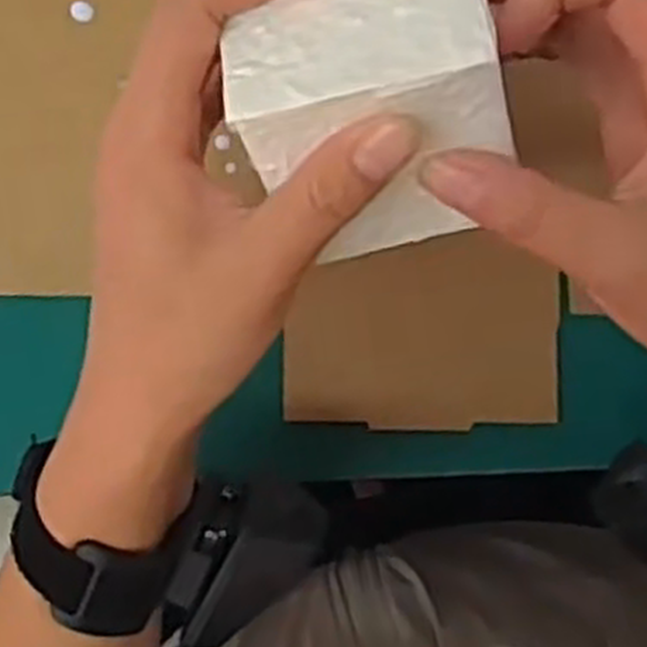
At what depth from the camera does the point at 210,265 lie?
287 millimetres

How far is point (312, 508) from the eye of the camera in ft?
1.20

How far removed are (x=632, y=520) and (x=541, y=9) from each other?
0.560 ft

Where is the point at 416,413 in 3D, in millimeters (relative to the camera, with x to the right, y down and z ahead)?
(40, 39, 472)

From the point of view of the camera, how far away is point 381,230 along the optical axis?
31.5 centimetres

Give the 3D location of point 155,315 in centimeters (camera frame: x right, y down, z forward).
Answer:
(-4.6, -0.2, 29.4)

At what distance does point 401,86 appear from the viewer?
0.881 ft

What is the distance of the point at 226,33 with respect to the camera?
29.0cm

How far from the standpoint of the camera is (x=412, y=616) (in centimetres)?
51.6

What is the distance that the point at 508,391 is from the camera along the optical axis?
0.47 metres

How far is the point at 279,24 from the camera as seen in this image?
11.32 inches

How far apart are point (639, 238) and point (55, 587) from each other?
0.665 feet

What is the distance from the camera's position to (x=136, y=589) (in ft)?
1.14

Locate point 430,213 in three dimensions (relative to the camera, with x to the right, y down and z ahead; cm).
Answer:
(3.1, -3.2, 31.5)
